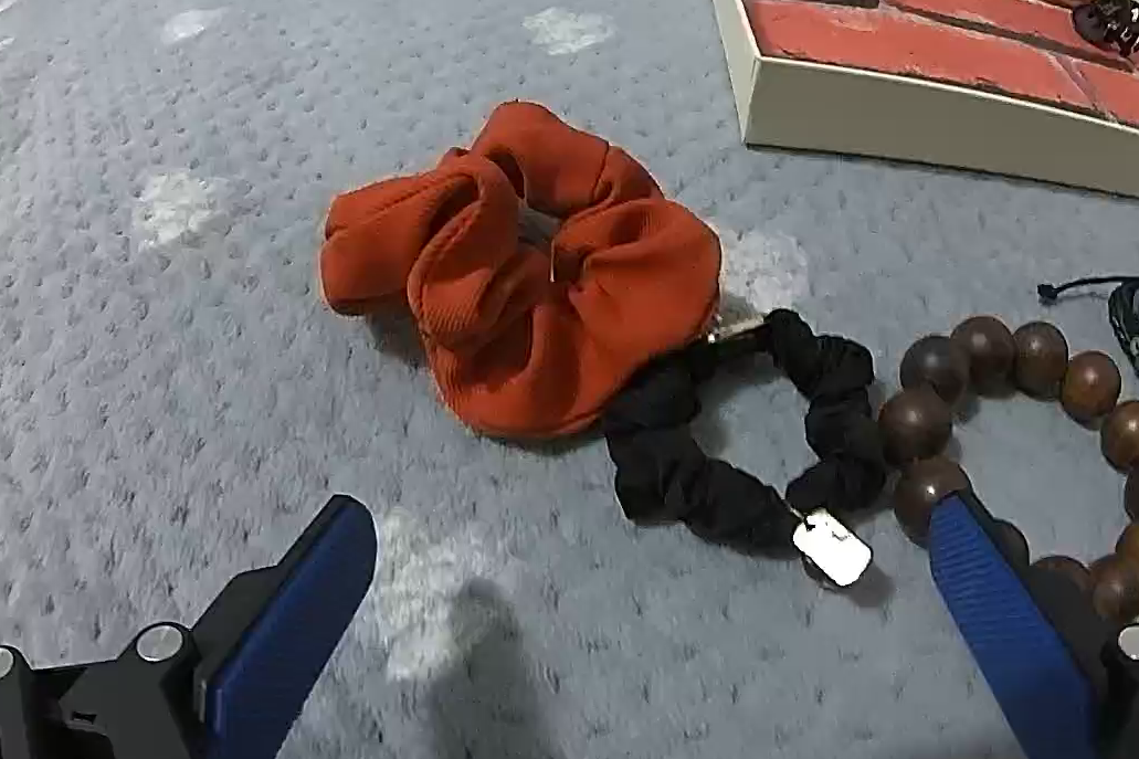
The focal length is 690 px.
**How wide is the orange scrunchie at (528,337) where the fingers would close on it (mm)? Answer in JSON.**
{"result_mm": 64}

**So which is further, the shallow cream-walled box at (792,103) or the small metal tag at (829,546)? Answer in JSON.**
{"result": "shallow cream-walled box"}

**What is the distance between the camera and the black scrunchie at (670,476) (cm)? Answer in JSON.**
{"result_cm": 13.6}

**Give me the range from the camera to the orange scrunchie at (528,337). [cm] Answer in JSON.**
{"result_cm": 14.9}

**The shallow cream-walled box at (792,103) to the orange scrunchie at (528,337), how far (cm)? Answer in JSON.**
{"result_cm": 12.4}

